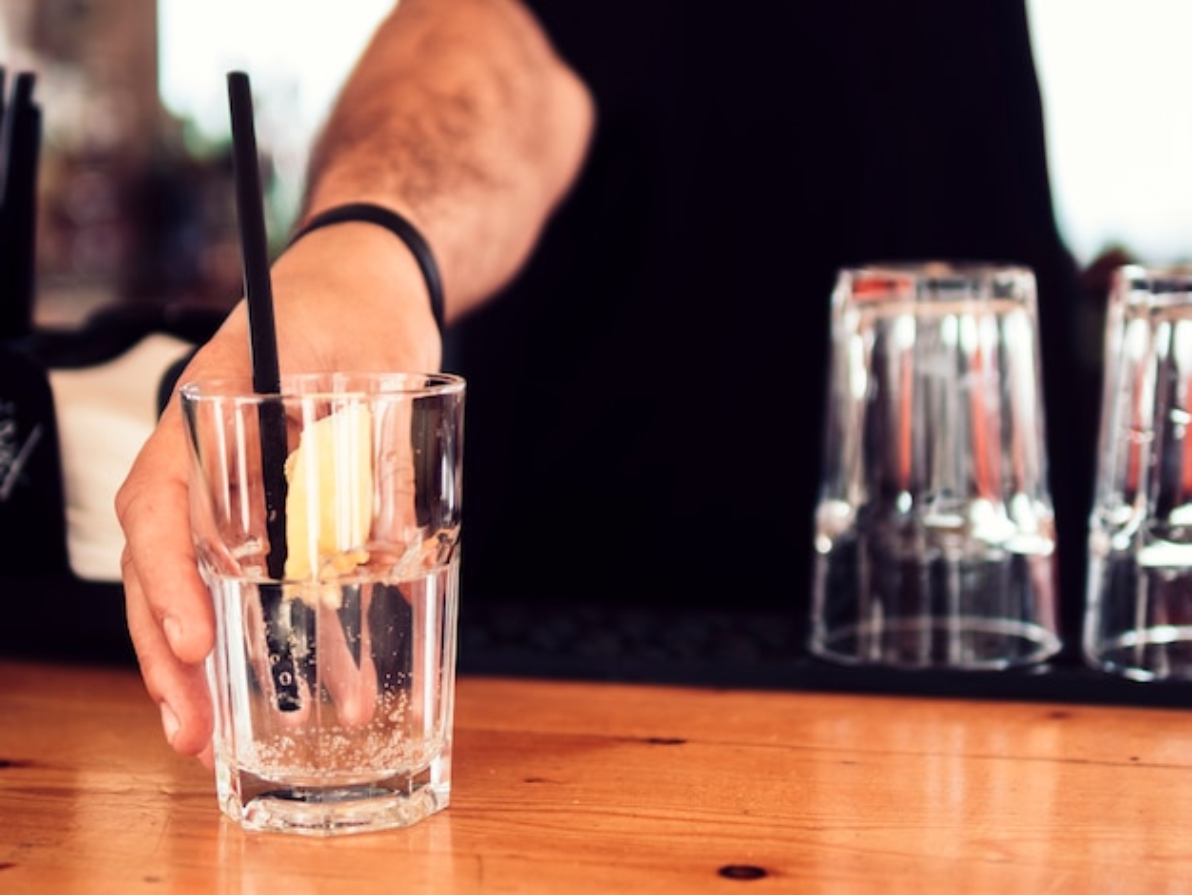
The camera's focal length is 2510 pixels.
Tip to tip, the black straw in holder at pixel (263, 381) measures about 0.170 m.
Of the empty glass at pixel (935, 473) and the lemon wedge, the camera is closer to the lemon wedge.
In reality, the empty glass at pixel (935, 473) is 0.076 m wide.
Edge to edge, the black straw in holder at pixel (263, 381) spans 0.006 m.
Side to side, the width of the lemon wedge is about 0.022 m.
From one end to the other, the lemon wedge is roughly 0.050 m.
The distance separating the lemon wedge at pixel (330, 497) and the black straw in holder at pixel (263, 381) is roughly 0.044 m.
